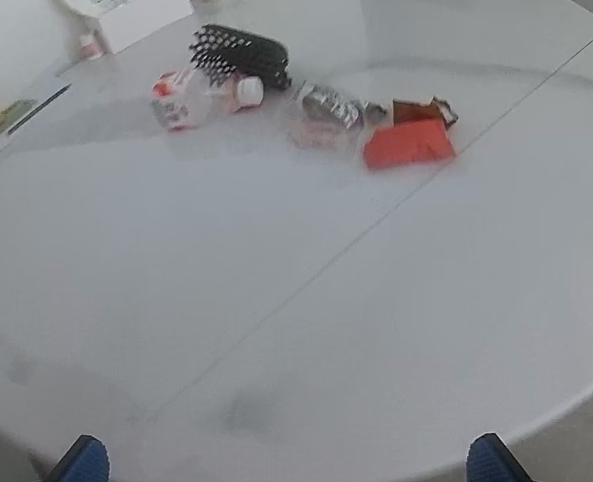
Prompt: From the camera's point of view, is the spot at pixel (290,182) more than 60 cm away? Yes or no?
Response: No.

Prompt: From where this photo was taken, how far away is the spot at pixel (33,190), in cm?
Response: Roughly 49.4 cm.

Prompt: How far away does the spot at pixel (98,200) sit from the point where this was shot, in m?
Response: Roughly 0.440 m.

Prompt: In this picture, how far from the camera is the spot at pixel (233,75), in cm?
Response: Roughly 48.6 cm.

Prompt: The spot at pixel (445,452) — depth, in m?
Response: Roughly 0.224 m.

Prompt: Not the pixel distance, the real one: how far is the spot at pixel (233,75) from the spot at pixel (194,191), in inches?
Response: Roughly 6.6 in.

